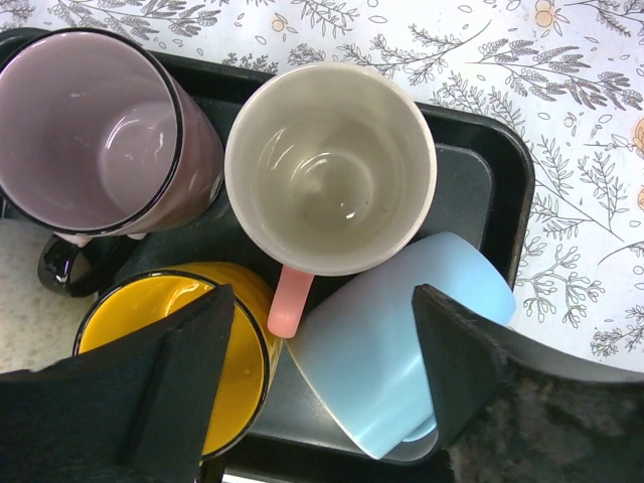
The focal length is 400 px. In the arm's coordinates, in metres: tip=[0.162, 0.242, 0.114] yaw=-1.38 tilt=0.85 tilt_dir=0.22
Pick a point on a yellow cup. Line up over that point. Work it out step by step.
Yellow cup: pixel (239, 403)
Spot straight below the gripper: (330, 271)
Offset right in the image: about -0.043 m
Offset up in the image: about -0.060 m
Image right, in the arm's axes = (cos(yaw), sin(yaw)) = (cos(-1.38), sin(-1.38)) = (0.190, -0.982)
Image up, in the arm's axes = (-sin(yaw), cos(yaw)) = (0.982, 0.190)
Move = offset right * image right + offset up * image up = -0.043 * (0.190, -0.982) + (-0.060) * (0.982, 0.190) = (-0.067, 0.031) m
New position = tip + move = (0.162, 0.242) + (-0.067, 0.031) = (0.095, 0.273) m
Length of the move = sqrt((-0.067)^2 + 0.031^2) = 0.074 m
Lined up to begin with (within 0.02 m)? 0.074 >= 0.02, so no
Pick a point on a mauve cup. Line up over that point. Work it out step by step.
Mauve cup: pixel (111, 153)
Spot straight below the gripper: (330, 271)
Offset right in the image: about -0.137 m
Offset up in the image: about 0.074 m
Image right, in the arm's axes = (cos(yaw), sin(yaw)) = (cos(-1.38), sin(-1.38)) = (0.190, -0.982)
Image up, in the arm's axes = (-sin(yaw), cos(yaw)) = (0.982, 0.190)
Move = offset right * image right + offset up * image up = -0.137 * (0.190, -0.982) + 0.074 * (0.982, 0.190) = (0.047, 0.149) m
New position = tip + move = (0.162, 0.242) + (0.047, 0.149) = (0.209, 0.391) m
Length of the move = sqrt(0.047^2 + 0.149^2) = 0.156 m
Lined up to begin with (within 0.02 m)? 0.156 >= 0.02, so no
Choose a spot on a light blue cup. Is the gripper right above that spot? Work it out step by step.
Light blue cup: pixel (354, 349)
Spot straight below the gripper: (330, 271)
Offset right in the image: about 0.013 m
Offset up in the image: about -0.030 m
Image right, in the arm's axes = (cos(yaw), sin(yaw)) = (cos(-1.38), sin(-1.38)) = (0.190, -0.982)
Image up, in the arm's axes = (-sin(yaw), cos(yaw)) = (0.982, 0.190)
Move = offset right * image right + offset up * image up = 0.013 * (0.190, -0.982) + (-0.030) * (0.982, 0.190) = (-0.027, -0.018) m
New position = tip + move = (0.162, 0.242) + (-0.027, -0.018) = (0.135, 0.224) m
Length of the move = sqrt((-0.027)^2 + (-0.018)^2) = 0.032 m
Lined up (within 0.02 m)? 0.032 >= 0.02, so no
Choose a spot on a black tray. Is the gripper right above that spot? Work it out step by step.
Black tray: pixel (296, 443)
Spot straight below the gripper: (330, 271)
Offset right in the image: about -0.023 m
Offset up in the image: about -0.114 m
Image right, in the arm's axes = (cos(yaw), sin(yaw)) = (cos(-1.38), sin(-1.38)) = (0.190, -0.982)
Image up, in the arm's axes = (-sin(yaw), cos(yaw)) = (0.982, 0.190)
Move = offset right * image right + offset up * image up = -0.023 * (0.190, -0.982) + (-0.114) * (0.982, 0.190) = (-0.116, 0.001) m
New position = tip + move = (0.162, 0.242) + (-0.116, 0.001) = (0.046, 0.243) m
Length of the move = sqrt((-0.116)^2 + 0.001^2) = 0.116 m
Lined up (within 0.02 m)? 0.116 >= 0.02, so no
